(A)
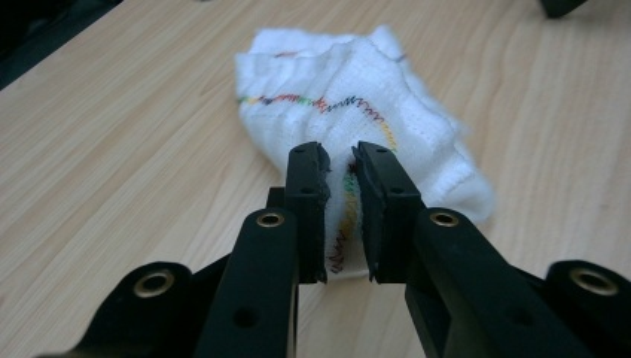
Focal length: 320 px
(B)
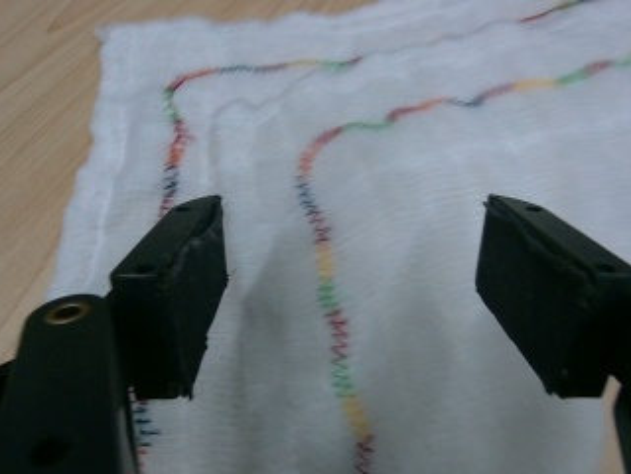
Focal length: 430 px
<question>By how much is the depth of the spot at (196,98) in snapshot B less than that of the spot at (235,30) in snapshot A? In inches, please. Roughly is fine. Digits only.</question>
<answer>5</answer>
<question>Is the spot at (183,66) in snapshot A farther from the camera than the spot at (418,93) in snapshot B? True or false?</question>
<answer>True</answer>
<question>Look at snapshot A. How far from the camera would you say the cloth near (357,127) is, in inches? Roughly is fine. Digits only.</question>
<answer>5</answer>
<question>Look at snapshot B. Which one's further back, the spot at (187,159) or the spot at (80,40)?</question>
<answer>spot at (80,40)</answer>
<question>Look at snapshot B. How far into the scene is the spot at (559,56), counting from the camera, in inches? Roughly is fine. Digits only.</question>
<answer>7</answer>
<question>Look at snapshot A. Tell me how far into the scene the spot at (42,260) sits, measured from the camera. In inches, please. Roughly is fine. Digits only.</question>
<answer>7</answer>
